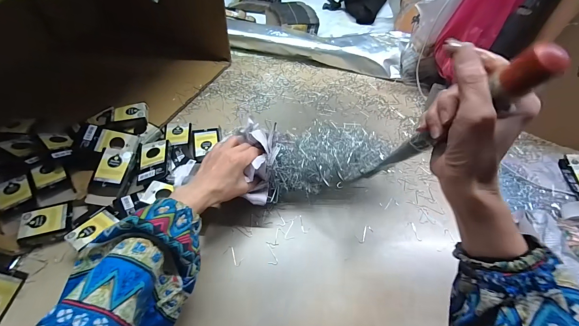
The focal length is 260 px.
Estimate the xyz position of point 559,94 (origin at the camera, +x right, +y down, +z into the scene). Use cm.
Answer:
(69.2, -17.6, 66.4)

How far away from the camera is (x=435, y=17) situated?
551 millimetres

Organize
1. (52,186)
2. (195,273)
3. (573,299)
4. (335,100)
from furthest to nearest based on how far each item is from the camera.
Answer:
1. (335,100)
2. (52,186)
3. (195,273)
4. (573,299)

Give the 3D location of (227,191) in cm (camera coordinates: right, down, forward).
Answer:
(-9.2, 4.2, 38.6)

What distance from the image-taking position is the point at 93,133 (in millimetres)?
483

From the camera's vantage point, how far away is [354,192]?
1.657ft

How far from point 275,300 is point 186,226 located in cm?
17.9

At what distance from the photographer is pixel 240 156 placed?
0.40m

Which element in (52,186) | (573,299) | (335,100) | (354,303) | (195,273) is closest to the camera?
(573,299)

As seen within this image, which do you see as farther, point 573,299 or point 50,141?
point 50,141

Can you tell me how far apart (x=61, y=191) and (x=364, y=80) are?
0.71m

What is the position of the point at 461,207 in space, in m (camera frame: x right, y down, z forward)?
(0.159, 0.041, 0.239)

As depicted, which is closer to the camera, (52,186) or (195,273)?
(195,273)

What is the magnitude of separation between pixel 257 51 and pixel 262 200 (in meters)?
0.52

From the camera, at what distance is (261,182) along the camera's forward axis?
444 mm

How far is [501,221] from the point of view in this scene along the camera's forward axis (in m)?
0.22

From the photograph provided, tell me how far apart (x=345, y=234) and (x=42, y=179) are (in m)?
0.54

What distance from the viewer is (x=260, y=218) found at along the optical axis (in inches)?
18.19

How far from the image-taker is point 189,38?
704 millimetres

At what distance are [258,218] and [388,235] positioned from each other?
231 mm

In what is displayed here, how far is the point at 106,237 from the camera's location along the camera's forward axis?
28.6cm

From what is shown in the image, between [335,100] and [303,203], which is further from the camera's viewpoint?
[335,100]

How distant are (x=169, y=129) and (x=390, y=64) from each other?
1.909 ft
